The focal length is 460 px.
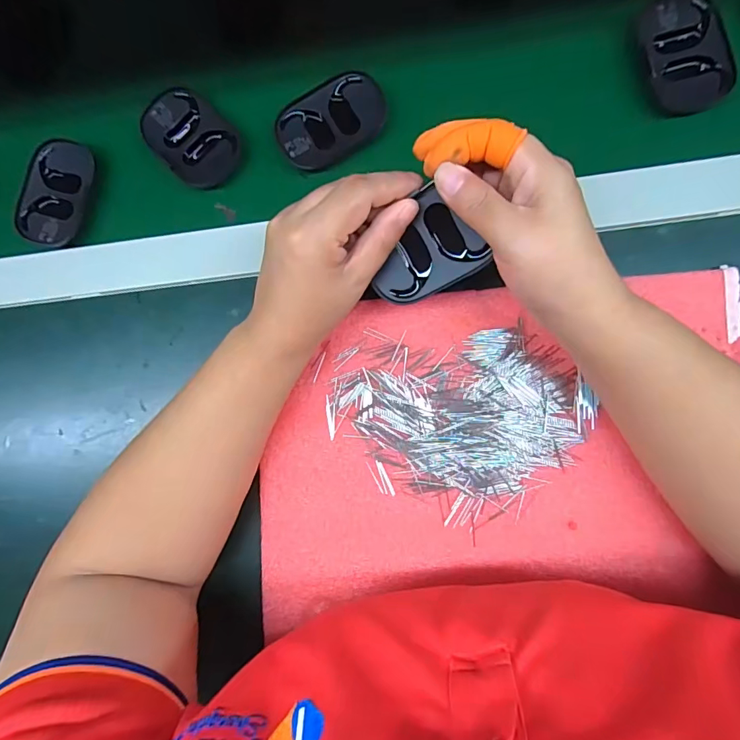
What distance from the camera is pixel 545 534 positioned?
0.32 m

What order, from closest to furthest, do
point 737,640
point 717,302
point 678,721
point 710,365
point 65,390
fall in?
point 678,721, point 737,640, point 710,365, point 717,302, point 65,390

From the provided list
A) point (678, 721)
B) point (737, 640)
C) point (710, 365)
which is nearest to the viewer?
point (678, 721)

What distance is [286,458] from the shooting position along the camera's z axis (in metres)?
0.34

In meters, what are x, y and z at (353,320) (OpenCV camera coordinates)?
(-0.012, -0.037, 0.340)

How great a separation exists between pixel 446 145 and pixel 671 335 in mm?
159

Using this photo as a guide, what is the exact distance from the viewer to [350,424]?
0.34m

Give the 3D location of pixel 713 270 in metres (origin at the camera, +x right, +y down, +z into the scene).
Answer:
(0.239, -0.069, 0.319)

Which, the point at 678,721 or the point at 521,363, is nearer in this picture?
the point at 678,721

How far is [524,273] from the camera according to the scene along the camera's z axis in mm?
246

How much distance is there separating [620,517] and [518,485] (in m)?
0.07

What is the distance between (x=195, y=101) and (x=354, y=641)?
401 mm

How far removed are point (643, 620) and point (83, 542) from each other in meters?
0.32

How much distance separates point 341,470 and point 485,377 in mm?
124

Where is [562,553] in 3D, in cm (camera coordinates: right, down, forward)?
(13.3, 12.7, 31.7)

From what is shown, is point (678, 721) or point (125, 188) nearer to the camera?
point (678, 721)

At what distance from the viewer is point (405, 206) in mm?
267

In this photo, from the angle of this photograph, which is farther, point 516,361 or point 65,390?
point 65,390

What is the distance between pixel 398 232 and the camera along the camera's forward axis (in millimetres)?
272

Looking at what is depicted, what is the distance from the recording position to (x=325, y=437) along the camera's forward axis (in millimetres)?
337

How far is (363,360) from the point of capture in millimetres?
336

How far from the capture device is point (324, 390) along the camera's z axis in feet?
1.11

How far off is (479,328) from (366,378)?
0.09 m
